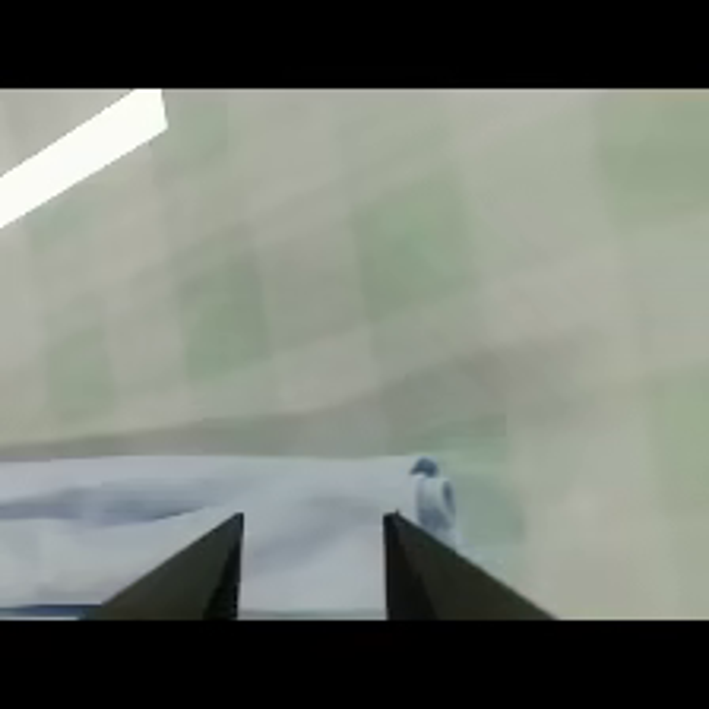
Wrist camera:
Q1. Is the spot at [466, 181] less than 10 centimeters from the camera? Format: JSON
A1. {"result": false}

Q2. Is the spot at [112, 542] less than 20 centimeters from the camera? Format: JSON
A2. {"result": false}

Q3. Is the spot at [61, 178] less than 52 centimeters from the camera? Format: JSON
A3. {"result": true}

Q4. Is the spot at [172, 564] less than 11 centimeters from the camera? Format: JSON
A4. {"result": false}

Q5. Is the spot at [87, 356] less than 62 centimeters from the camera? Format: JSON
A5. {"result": true}

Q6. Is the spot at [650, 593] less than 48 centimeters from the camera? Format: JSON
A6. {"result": true}

